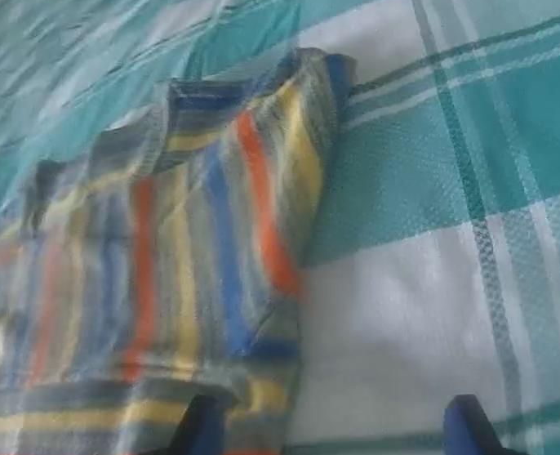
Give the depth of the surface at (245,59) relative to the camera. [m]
0.314m
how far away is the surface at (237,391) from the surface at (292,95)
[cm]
13.9cm
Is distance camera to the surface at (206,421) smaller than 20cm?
yes
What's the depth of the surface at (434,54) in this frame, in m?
0.222m
